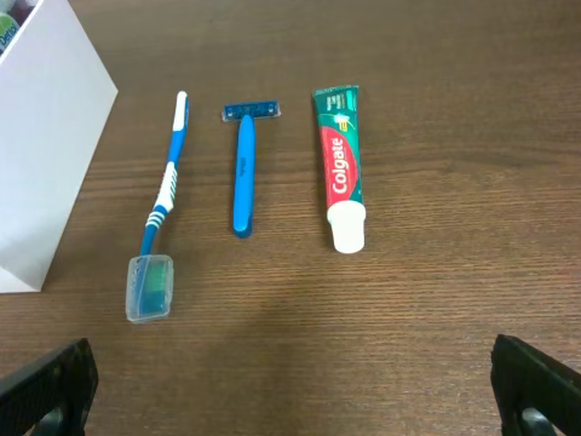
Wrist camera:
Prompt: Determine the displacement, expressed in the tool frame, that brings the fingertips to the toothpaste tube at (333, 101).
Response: right 35 mm, up 29 mm, forward 220 mm

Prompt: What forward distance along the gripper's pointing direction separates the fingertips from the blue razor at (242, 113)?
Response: 233 mm

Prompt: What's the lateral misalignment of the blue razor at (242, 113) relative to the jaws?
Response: left 33 mm

